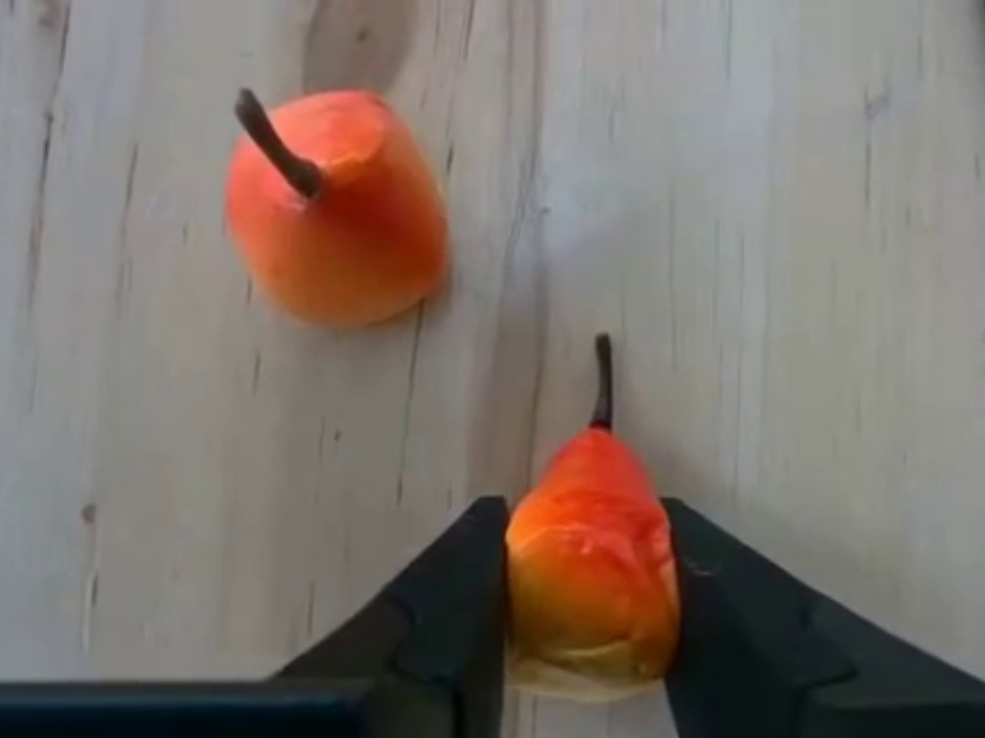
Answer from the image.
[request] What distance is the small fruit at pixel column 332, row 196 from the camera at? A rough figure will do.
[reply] The depth is 8 centimeters.
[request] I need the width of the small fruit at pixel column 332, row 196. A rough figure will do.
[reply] I'd say 3 centimeters.
